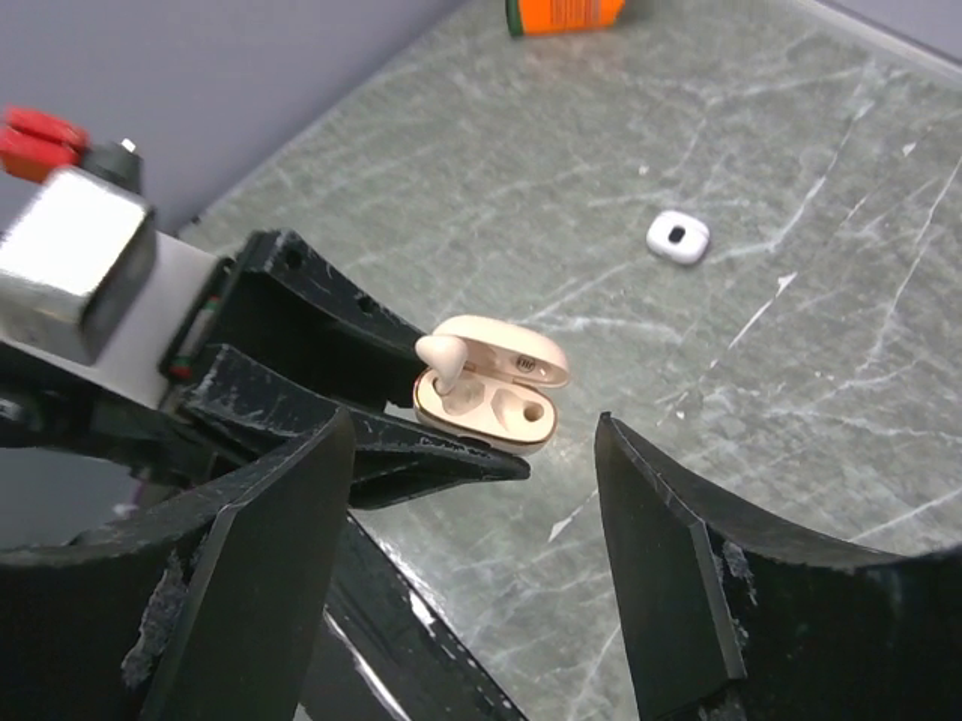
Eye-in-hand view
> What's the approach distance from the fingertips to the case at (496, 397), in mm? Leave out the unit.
48
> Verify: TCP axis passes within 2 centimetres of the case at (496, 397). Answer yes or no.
no
